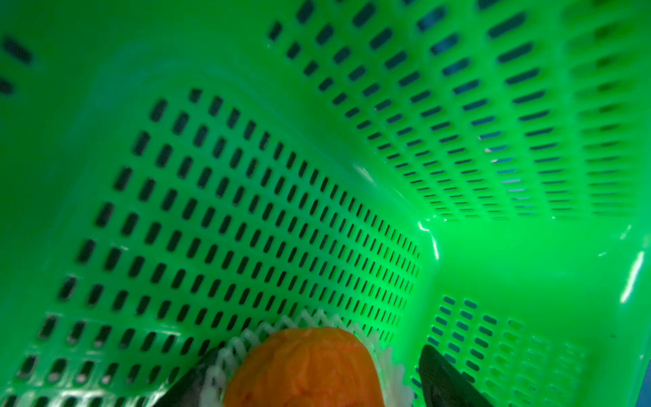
How far are the pincers' tips from the orange @ 308,368?
1.5cm.
Check the distance from my fingertips to the green perforated basket @ 387,163.
1. 17.4cm
2. 8.5cm
3. 35.6cm
4. 4.1cm
2.
